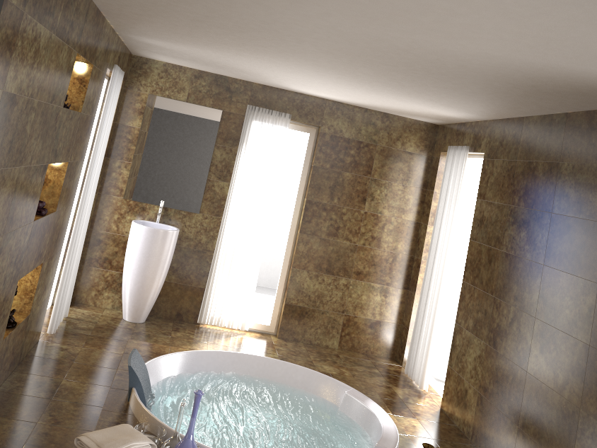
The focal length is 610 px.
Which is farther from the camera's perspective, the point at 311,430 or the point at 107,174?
the point at 107,174

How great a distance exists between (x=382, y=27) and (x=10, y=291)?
103 inches

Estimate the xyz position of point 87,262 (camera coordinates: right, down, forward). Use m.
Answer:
(-2.07, 0.36, 6.20)

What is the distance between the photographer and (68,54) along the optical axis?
3519mm

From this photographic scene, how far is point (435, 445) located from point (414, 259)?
2.24 meters

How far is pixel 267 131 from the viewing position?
630cm

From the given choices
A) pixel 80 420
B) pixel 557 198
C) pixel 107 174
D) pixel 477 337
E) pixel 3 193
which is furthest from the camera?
pixel 107 174

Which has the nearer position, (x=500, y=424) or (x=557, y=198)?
(x=557, y=198)

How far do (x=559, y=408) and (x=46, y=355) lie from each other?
11.5 ft

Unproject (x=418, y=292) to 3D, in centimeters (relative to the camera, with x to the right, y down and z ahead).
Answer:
(123, 68, 656)

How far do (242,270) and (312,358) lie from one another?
1.07 meters

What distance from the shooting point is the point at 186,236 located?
20.8 feet

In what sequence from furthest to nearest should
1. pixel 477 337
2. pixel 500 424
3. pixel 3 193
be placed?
pixel 477 337
pixel 500 424
pixel 3 193

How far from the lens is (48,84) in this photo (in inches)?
129

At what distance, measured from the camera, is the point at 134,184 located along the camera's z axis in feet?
20.2

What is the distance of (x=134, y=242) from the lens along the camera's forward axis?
587cm

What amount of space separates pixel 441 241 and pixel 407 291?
3.17 feet

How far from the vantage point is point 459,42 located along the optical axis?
2936 mm

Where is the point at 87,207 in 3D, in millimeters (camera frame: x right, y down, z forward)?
(-1846, -151, 5419)

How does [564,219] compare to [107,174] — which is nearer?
[564,219]

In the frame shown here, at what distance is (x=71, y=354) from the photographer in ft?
16.1

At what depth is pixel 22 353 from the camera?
456 centimetres

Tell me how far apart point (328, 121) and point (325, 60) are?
224 centimetres
